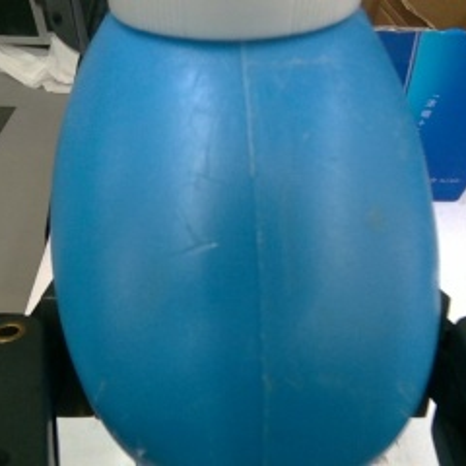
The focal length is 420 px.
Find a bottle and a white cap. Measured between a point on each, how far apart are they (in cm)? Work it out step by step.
Bottle: at (245, 257), depth ≈ 5.6 cm
White cap: at (224, 20), depth ≈ 5.5 cm
Offset in the image plane ≈ 3.1 cm
Depth offset = 5.6 - 5.5 = 0.1 cm
Distance = sqrt(offset in the image plane^2 + depth offset^2) = sqrt(3.1^2 + 0.1^2) = 3.1 cm
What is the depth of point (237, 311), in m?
0.058
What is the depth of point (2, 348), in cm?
7.2
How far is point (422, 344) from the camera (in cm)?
6.4
